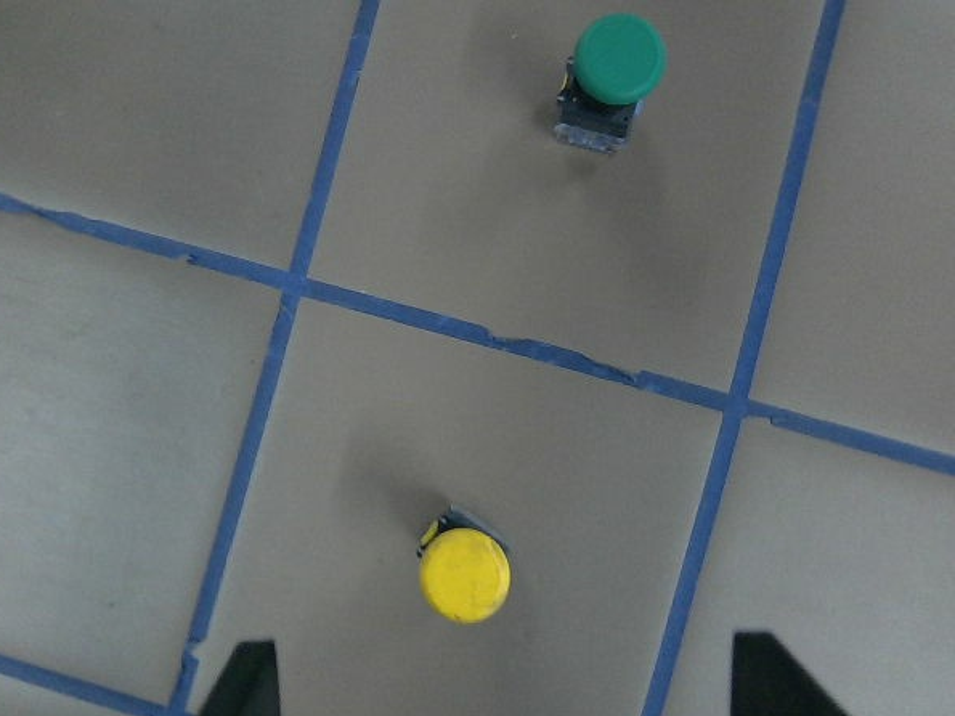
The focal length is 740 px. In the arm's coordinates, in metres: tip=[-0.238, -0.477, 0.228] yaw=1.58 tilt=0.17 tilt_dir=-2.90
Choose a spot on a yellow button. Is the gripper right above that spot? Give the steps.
Yellow button: at (464, 569)
Going straight down, the gripper lands at: (490, 554)
Gap right in the picture ≈ -0.011 m
Gap up in the picture ≈ -0.006 m
Picture right, in the arm's axes = (cos(yaw), sin(yaw)) = (cos(1.58), sin(1.58)) = (-0.009, 1.000)
Picture up, in the arm's axes = (-sin(yaw), cos(yaw)) = (-1.000, -0.009)
Move = gap right · picture right + gap up · picture up = -0.011 · (-0.009, 1.000) + (-0.006) · (-1.000, -0.009) = (0.006, -0.011) m
New position = tip + move = (-0.238, -0.477) + (0.006, -0.011) = (-0.232, -0.488) m
Length of the move = √(0.006² + (-0.011)²) = 0.013 m
Lined up (within 0.02 m)? 0.013 < 0.02, so yes
